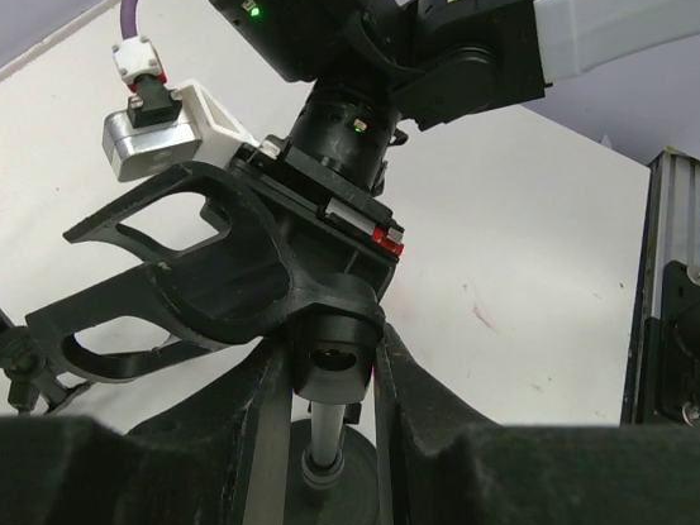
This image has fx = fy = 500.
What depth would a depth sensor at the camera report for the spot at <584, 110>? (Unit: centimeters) About 69.7 centimeters.
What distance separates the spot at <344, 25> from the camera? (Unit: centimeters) Approximately 25.0 centimeters.
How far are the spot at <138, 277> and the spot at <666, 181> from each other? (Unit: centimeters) I get 74.5 centimeters.
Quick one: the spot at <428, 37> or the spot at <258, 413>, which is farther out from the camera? Probably the spot at <428, 37>.
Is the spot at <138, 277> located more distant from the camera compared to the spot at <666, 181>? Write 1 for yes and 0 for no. 0
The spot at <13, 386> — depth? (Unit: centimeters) Around 29.2 centimeters.
